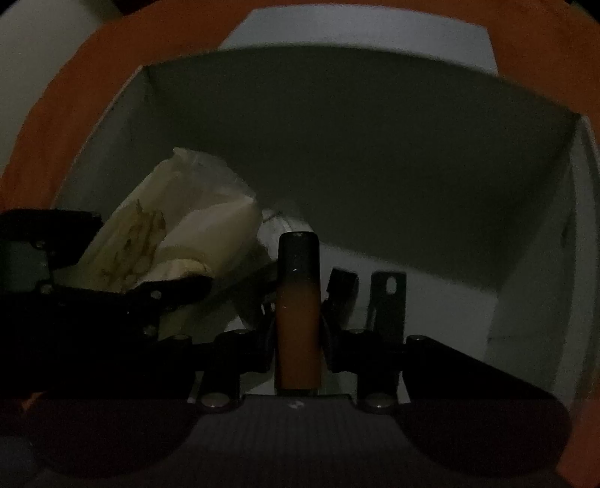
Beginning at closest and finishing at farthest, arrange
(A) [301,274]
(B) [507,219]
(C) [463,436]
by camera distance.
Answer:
(C) [463,436], (A) [301,274], (B) [507,219]

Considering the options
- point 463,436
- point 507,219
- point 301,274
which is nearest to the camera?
point 463,436

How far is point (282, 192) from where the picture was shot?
0.746ft

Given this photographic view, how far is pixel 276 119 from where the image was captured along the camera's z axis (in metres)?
0.194

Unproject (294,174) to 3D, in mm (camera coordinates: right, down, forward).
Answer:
(-9, -67, 229)

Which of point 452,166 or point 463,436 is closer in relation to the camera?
point 463,436

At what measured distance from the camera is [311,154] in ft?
0.729

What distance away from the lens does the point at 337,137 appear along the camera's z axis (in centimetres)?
19.1

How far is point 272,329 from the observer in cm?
11.5

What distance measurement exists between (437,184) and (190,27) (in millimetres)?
535

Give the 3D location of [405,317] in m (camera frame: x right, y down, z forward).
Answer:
(0.070, 0.044, 0.183)

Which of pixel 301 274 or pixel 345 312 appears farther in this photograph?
pixel 345 312

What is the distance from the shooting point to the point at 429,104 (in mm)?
129

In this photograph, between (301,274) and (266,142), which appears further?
(266,142)

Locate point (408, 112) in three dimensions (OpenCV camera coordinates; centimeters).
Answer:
(6.2, -8.4, 14.2)

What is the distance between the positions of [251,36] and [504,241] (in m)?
0.394

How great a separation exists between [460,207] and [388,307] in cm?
9.5

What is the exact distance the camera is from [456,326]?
171 mm

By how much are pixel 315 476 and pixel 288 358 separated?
8.0 cm

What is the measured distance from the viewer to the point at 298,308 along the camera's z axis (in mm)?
121

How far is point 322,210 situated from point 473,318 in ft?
0.462

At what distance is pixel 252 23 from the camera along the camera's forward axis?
30.9 cm
